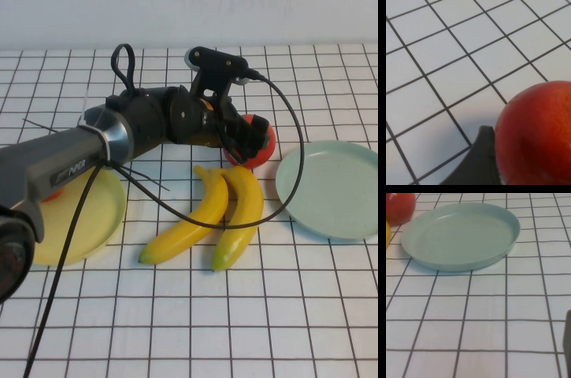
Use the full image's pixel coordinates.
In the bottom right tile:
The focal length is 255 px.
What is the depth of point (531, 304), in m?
0.301
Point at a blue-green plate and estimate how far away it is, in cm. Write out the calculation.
Pixel: (459, 234)
Edges: (402, 246), (520, 228)
Size in pixels = √((520 − 402)² + (246 − 228)²) = 119 px
Physical size ≈ 18.2 cm
Distance from the camera = focal length × physical size / size in pixels = 255 × 18.2 / 119 = 39.0 cm
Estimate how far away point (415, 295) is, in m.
0.325
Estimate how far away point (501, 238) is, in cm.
40.7
